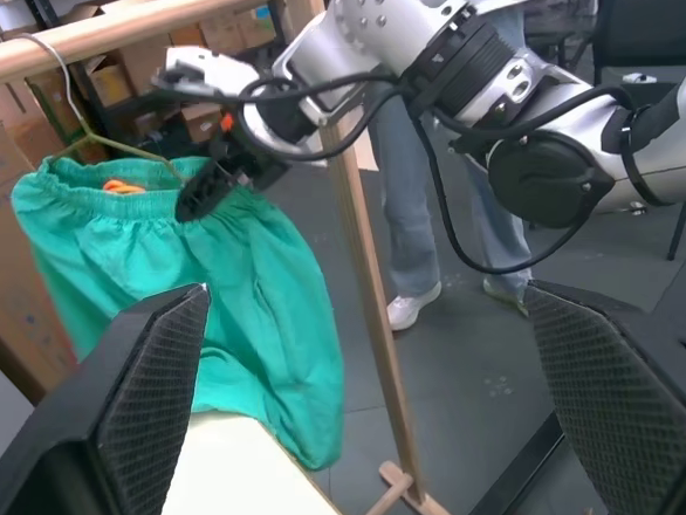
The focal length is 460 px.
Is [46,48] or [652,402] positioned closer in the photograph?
[652,402]

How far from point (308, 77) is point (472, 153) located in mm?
122

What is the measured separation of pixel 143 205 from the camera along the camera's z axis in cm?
39.9

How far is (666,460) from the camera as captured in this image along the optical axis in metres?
0.065

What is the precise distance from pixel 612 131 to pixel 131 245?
369 mm

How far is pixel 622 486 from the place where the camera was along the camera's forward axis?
7.5cm

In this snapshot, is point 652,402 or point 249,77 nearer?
point 652,402

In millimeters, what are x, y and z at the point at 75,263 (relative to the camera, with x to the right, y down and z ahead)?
(-230, 6, 388)

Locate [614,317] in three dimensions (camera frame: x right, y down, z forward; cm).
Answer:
(4.5, 1.0, 7.8)

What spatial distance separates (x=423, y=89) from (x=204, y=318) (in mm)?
237

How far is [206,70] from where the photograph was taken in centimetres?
31.5

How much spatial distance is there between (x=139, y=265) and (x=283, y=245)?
0.129m

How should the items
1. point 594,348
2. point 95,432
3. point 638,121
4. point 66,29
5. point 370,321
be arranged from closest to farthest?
point 95,432
point 594,348
point 638,121
point 66,29
point 370,321

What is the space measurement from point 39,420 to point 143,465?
17mm

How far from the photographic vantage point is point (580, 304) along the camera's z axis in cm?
8.5

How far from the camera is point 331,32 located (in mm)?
298

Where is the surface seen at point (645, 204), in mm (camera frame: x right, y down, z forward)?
(175, -31, 269)

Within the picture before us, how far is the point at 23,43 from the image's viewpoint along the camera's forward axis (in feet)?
1.013

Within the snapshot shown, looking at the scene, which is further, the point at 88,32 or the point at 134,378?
the point at 88,32

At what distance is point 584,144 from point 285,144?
195mm

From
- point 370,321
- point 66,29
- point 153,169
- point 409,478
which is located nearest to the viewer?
point 66,29

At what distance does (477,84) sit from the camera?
0.920ft

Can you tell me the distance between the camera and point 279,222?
16.81 inches
